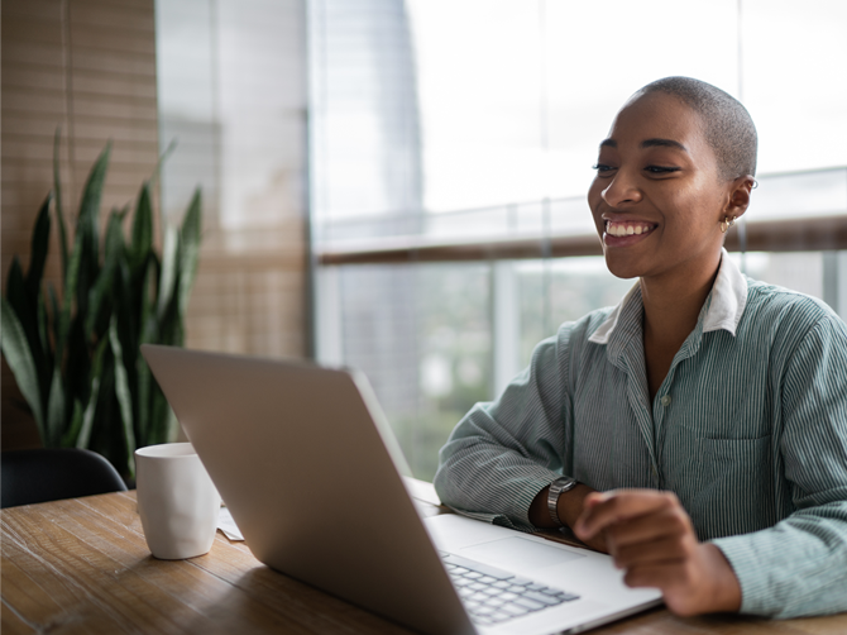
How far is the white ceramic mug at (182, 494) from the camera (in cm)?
109.2
